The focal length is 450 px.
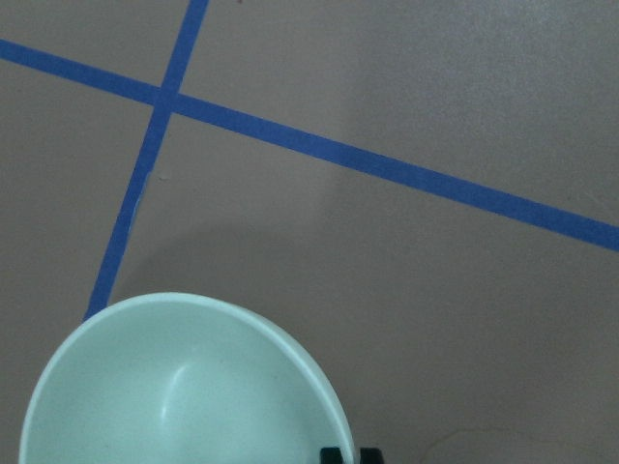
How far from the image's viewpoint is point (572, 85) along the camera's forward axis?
19.4cm

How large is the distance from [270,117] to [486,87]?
10.0 centimetres

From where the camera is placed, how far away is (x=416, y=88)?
0.670ft

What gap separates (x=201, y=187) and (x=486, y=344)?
5.94 inches

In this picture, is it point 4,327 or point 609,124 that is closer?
point 609,124

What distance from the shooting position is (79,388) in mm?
187

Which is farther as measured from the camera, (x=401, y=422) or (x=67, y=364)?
(x=401, y=422)

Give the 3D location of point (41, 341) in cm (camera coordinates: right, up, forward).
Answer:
(-13.9, -5.8, 23.1)

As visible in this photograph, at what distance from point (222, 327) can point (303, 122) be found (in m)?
0.10

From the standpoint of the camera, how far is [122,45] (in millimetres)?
228

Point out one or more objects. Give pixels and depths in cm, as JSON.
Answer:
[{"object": "bowl", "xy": [185, 388], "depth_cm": 20.6}]

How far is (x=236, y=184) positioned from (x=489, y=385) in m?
0.15

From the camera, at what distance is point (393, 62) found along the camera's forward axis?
20.6cm

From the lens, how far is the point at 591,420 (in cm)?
18.9

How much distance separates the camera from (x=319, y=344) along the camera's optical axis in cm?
20.8

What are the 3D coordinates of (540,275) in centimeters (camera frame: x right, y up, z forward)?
(10.0, -2.0, 19.4)

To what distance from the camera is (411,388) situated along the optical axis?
0.20 metres
